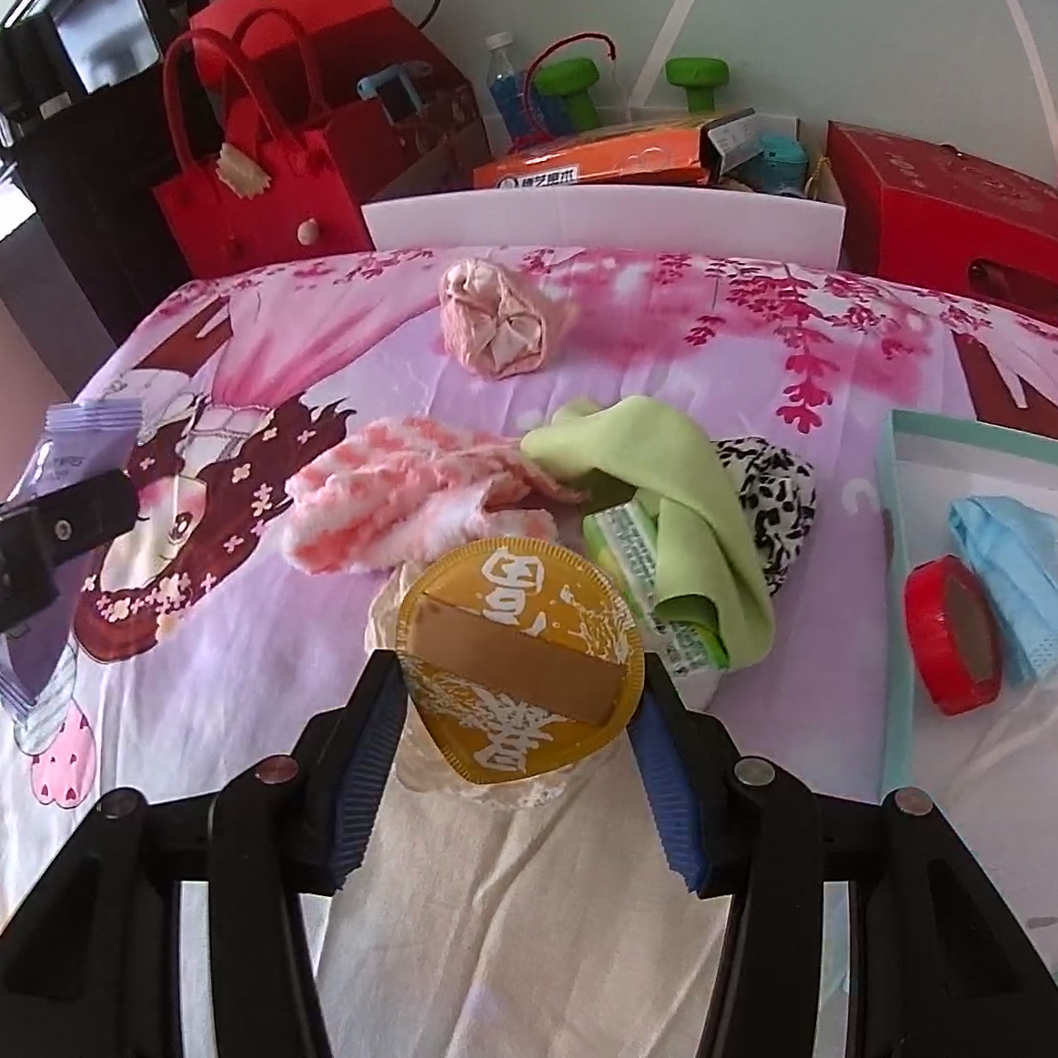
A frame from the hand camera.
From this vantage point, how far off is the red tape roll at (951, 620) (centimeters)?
13.3 centimeters
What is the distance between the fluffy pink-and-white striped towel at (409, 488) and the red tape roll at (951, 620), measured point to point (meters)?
0.187 meters
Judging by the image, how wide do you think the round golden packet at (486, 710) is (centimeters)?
4.8 centimeters
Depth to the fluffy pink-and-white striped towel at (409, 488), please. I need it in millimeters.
191 millimeters
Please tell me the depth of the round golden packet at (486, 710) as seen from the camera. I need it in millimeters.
107 millimeters
